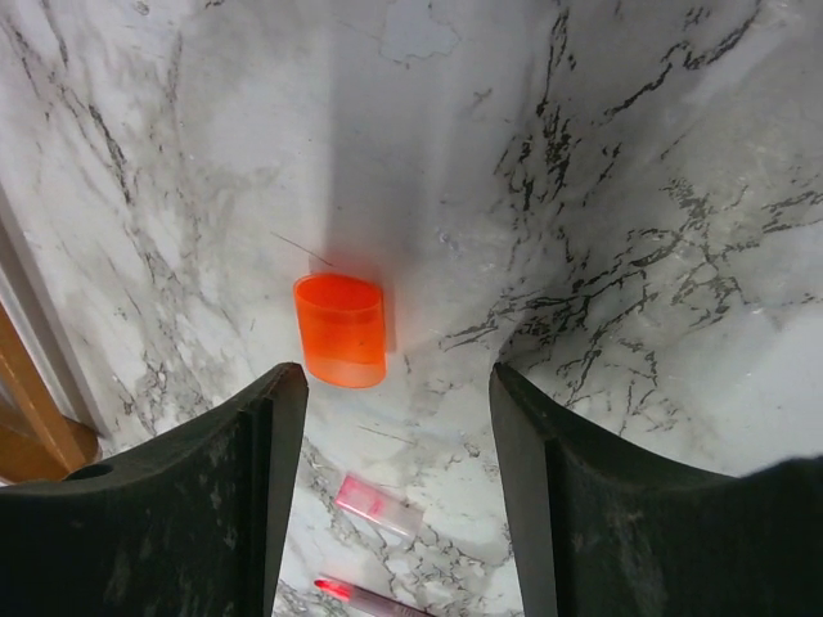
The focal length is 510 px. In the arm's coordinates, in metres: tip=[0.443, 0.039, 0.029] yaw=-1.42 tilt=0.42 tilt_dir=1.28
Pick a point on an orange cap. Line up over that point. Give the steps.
Orange cap: at (338, 307)
Spot straight below the gripper: (411, 350)
Offset right in the image ≈ -0.017 m
Offset up in the image ≈ 0.022 m
Image right, in the arm's axes = (cos(yaw), sin(yaw)) = (cos(-1.42), sin(-1.42)) = (0.150, -0.989)
Image up, in the arm's axes = (-sin(yaw), cos(yaw)) = (0.989, 0.150)
Move = offset right × image right + offset up × image up = -0.017 × (0.150, -0.989) + 0.022 × (0.989, 0.150) = (0.019, 0.020) m
Goal = tip + move = (0.443, 0.039) + (0.019, 0.020) = (0.462, 0.059) m
Distance to move = √(0.019² + 0.020²) = 0.028 m
Already lined up (within 0.02 m)? 0.028 ≥ 0.02, so no
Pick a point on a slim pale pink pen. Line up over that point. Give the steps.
Slim pale pink pen: at (355, 597)
Spot straight below the gripper: (411, 350)
Offset right in the image ≈ -0.042 m
Offset up in the image ≈ -0.228 m
Image right, in the arm's axes = (cos(yaw), sin(yaw)) = (cos(-1.42), sin(-1.42)) = (0.150, -0.989)
Image up, in the arm's axes = (-sin(yaw), cos(yaw)) = (0.989, 0.150)
Move = offset right × image right + offset up × image up = -0.042 × (0.150, -0.989) + (-0.228) × (0.989, 0.150) = (-0.232, 0.007) m
Goal = tip + move = (0.443, 0.039) + (-0.232, 0.007) = (0.211, 0.046) m
Distance to move = √((-0.232)² + 0.007²) = 0.232 m
Already lined up (within 0.02 m)? 0.232 ≥ 0.02, so no
